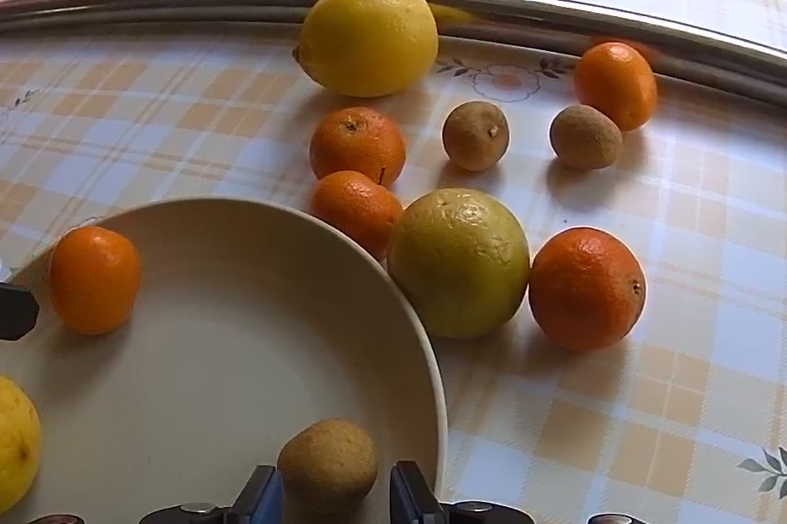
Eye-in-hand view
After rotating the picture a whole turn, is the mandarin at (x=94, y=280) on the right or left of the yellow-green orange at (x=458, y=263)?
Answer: left
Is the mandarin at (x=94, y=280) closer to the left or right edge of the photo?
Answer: left
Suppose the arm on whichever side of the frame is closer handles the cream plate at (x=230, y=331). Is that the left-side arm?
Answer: yes
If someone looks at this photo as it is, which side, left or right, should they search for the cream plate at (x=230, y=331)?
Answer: left
